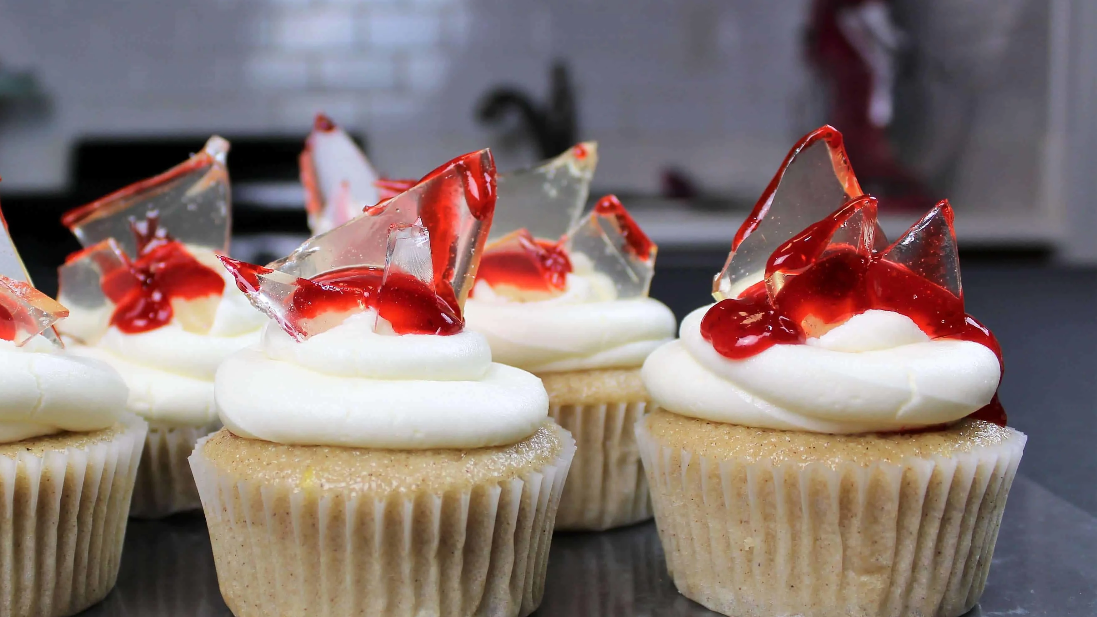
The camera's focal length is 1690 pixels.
How far is the vanilla cupcake seen at column 381, row 439 from me, looking through this camera?
1) 30.1cm
2) 49.6cm
Answer: 1
What is the length of the broken sugar glass piece seen at column 366, row 252 at its widest or tallest, whichever is longer?
1) 4.8cm
2) 8.8cm
Answer: 1
Along its longest axis, how long is the white frosting swirl seen at column 828, row 377?
1) 6.4cm
2) 13.8cm
Answer: 1
How far off is the cupcake seen at column 831, row 418 from whoever took this picture?
1) 45.0cm
2) 30.6cm
Answer: 2
At what distance from the camera does the broken sugar glass piece seen at column 366, row 252 appear?
1) 7.8cm
2) 31.6cm
3) 15.7cm
Answer: 2
what is distance of the white paper cupcake liner seen at column 383, row 559 to the camera
1) 30.2cm
2) 47.5cm
3) 74.7cm
4) 117.6cm
Answer: 1
